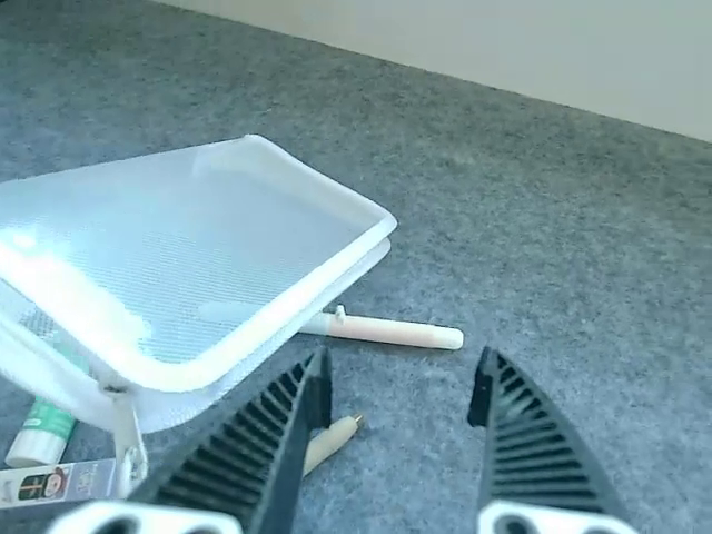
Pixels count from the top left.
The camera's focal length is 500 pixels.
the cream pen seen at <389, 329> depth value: 26.4 cm
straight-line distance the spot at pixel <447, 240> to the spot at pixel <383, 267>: 4.9 cm
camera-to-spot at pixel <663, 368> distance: 26.4 cm
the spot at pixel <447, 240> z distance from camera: 32.2 cm
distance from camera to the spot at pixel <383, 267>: 30.4 cm
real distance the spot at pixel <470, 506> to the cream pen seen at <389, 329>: 9.1 cm
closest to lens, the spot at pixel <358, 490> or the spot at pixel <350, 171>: the spot at pixel <358, 490>
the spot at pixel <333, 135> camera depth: 39.6 cm
